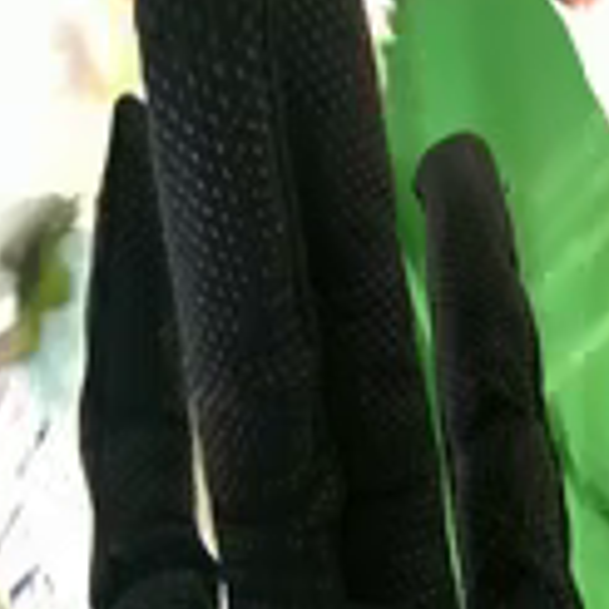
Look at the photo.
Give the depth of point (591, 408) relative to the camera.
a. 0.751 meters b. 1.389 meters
b. 1.389 meters

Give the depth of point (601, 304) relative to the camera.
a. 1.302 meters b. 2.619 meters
a. 1.302 meters

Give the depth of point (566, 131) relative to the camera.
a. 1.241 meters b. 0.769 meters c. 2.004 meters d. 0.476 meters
a. 1.241 meters

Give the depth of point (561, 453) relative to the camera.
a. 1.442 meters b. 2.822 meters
a. 1.442 meters

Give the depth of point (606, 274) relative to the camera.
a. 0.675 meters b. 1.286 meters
b. 1.286 meters

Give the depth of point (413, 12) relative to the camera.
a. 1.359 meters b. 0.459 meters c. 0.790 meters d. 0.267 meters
a. 1.359 meters

